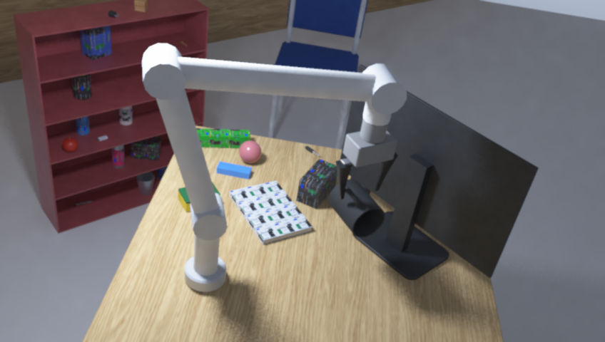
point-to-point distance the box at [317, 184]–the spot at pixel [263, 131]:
1.96 m.
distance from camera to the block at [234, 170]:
1.79 m.
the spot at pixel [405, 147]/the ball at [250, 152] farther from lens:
The ball at [250, 152].
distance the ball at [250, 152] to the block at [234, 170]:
0.07 m.
